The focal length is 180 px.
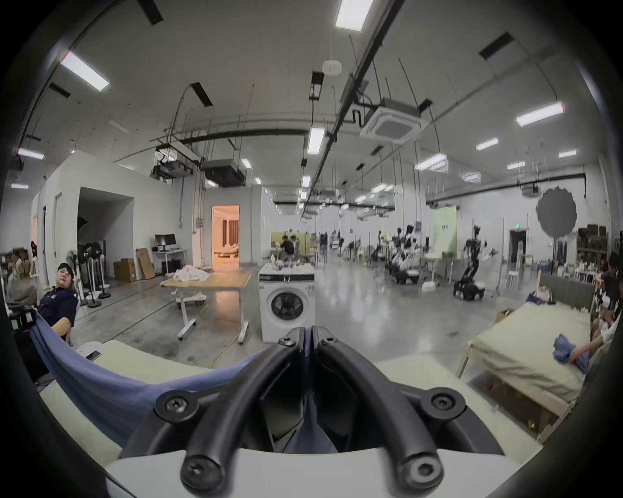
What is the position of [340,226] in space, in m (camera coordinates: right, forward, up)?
(1.315, 8.327, 1.065)

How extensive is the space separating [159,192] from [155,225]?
1.10m

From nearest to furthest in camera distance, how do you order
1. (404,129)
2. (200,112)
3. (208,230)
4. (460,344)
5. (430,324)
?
(460,344), (430,324), (404,129), (200,112), (208,230)

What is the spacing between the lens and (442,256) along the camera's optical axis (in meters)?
4.03

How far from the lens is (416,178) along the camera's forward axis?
6249 millimetres

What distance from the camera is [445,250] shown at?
13.753 ft

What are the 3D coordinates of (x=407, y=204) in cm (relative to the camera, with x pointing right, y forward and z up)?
(366.3, 631.0, 173.2)

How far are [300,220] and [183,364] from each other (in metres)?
7.83

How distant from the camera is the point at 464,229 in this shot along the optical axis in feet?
12.44

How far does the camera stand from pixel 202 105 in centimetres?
384.7

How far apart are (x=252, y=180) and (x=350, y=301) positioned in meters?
7.30

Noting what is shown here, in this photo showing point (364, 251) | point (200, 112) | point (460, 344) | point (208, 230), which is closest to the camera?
point (460, 344)

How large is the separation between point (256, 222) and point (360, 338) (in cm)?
563.6

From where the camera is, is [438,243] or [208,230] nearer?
[438,243]

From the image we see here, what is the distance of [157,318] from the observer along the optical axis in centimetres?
204.8

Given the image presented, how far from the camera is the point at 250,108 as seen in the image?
4489 mm

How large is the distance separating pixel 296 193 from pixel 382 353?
7813 mm

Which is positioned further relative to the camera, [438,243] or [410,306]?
[438,243]

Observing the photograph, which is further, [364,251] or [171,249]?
[364,251]

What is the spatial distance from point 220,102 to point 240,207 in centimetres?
382.7

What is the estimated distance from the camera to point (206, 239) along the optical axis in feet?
20.88

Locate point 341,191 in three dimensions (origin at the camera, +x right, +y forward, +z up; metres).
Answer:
(1.483, 8.748, 2.864)

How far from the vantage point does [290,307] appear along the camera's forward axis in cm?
197.4
